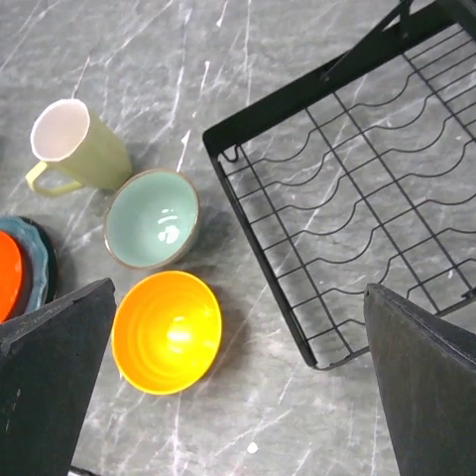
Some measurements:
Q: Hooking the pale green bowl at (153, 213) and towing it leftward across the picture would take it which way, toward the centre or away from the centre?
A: away from the centre
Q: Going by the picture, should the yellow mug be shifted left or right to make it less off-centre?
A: right
